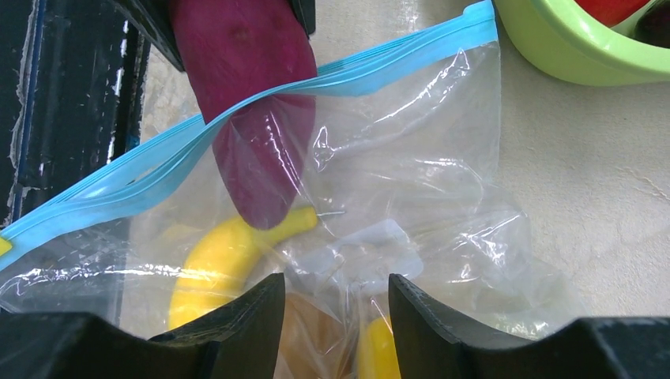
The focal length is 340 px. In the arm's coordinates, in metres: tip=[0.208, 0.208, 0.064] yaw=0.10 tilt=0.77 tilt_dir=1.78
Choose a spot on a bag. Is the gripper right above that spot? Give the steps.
Bag: pixel (400, 211)
Going straight down, the gripper lands at: (345, 258)
Gap right in the image ≈ 0.033 m
Gap up in the image ≈ 0.028 m
Image right, in the arm's axes = (cos(yaw), sin(yaw)) = (cos(0.10), sin(0.10)) = (0.995, 0.100)
Image up, in the arm's axes = (-sin(yaw), cos(yaw)) = (-0.100, 0.995)
Move = gap right × image right + gap up × image up = 0.033 × (0.995, 0.100) + 0.028 × (-0.100, 0.995) = (0.030, 0.031) m
Target = tip + move = (0.208, 0.208) + (0.030, 0.031) = (0.238, 0.239) m
Length of the move = √(0.030² + 0.031²) = 0.043 m
Lined up (within 0.02 m)? 0.043 ≥ 0.02, so no
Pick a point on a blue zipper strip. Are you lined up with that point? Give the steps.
Blue zipper strip: pixel (110, 197)
Going straight down, the gripper lands at: (345, 258)
Gap right in the image ≈ -0.111 m
Gap up in the image ≈ 0.035 m
Image right, in the arm's axes = (cos(yaw), sin(yaw)) = (cos(0.10), sin(0.10)) = (0.995, 0.100)
Image up, in the arm's axes = (-sin(yaw), cos(yaw)) = (-0.100, 0.995)
Move = gap right × image right + gap up × image up = -0.111 × (0.995, 0.100) + 0.035 × (-0.100, 0.995) = (-0.114, 0.024) m
Target = tip + move = (0.208, 0.208) + (-0.114, 0.024) = (0.094, 0.232) m
Length of the move = √((-0.114)² + 0.024²) = 0.116 m
Lined up (within 0.02 m)? 0.116 ≥ 0.02, so no
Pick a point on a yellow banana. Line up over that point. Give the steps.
Yellow banana: pixel (224, 257)
Going straight down, the gripper lands at: (345, 258)
Gap right in the image ≈ -0.065 m
Gap up in the image ≈ 0.003 m
Image right, in the arm's axes = (cos(yaw), sin(yaw)) = (cos(0.10), sin(0.10)) = (0.995, 0.100)
Image up, in the arm's axes = (-sin(yaw), cos(yaw)) = (-0.100, 0.995)
Move = gap right × image right + gap up × image up = -0.065 × (0.995, 0.100) + 0.003 × (-0.100, 0.995) = (-0.065, -0.004) m
Target = tip + move = (0.208, 0.208) + (-0.065, -0.004) = (0.143, 0.204) m
Length of the move = √((-0.065)² + (-0.004)²) = 0.065 m
Lined up before the move (within 0.02 m)? 0.065 ≥ 0.02, so no
